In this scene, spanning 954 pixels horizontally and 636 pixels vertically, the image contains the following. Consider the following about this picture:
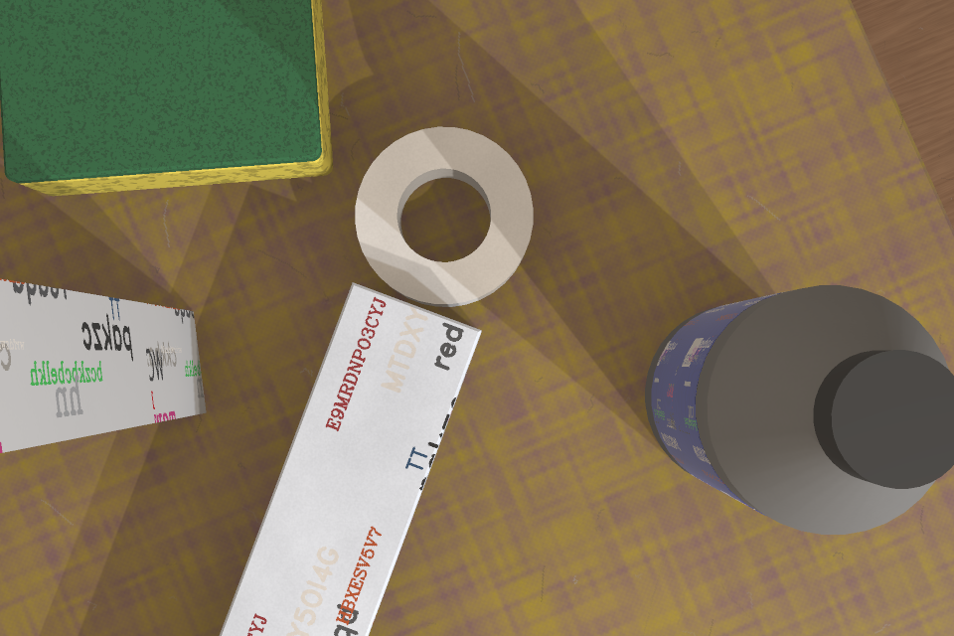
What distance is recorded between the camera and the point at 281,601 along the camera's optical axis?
0.350 metres

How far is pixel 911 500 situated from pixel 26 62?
0.299 meters

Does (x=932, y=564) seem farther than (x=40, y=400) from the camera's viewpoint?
Yes

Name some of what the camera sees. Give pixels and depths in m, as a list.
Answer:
- bottle [807,406]: 0.257 m

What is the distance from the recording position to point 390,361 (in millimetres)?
353

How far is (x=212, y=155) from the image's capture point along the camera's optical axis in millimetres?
359

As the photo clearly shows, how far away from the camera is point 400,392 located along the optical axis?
35.3 centimetres

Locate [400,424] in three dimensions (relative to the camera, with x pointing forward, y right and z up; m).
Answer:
(0.353, -0.024, -0.034)

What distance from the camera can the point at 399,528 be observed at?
0.351 metres

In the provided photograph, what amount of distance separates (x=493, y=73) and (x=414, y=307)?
9.7cm

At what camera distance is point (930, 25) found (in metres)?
1.337

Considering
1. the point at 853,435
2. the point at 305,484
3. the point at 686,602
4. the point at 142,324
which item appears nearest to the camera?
the point at 853,435

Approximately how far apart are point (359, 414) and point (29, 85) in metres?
0.152

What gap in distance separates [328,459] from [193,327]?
0.076m

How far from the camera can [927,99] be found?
1.334 m

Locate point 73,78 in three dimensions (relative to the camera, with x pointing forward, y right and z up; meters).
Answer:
(0.360, -0.132, 0.078)

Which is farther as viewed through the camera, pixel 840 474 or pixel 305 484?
pixel 305 484

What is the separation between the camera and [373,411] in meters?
0.353
